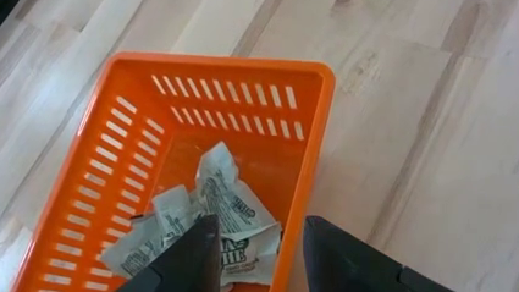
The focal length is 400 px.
In this image, the orange basket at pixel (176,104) sits on the gripper's left.
Along where the gripper points, the separation between its tips and the orange basket is one hundred ten millimetres.
The TCP, moving up or down in the tool frame to center on the orange basket, needs to go thirteen millimetres up.
